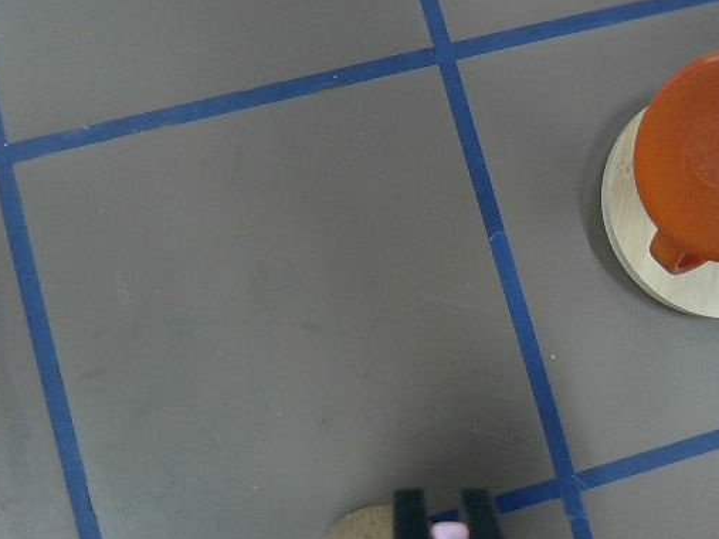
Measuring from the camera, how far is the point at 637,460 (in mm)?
337

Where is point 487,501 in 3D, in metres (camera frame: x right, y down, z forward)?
(0.029, 0.053, 0.147)

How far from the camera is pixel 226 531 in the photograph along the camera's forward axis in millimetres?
327

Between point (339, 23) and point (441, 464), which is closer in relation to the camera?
point (441, 464)

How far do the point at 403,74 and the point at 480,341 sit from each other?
0.484 ft

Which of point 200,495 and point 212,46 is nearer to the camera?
point 200,495

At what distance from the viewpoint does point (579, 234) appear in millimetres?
349

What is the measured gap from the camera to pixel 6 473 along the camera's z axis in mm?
327

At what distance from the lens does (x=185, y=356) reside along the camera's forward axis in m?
0.34

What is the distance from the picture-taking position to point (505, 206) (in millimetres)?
349

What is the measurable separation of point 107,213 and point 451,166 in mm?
179

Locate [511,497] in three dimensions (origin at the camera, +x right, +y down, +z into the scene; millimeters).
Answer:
(78, 117, 333)

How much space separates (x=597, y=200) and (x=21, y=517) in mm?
334

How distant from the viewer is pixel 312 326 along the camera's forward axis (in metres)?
0.34

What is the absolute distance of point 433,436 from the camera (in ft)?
1.10

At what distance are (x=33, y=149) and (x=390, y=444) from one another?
235 millimetres

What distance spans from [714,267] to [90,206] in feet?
1.06

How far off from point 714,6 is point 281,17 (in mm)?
241

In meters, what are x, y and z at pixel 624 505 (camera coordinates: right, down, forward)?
(0.138, 0.123, 0.334)

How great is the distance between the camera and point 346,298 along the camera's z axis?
1.120ft
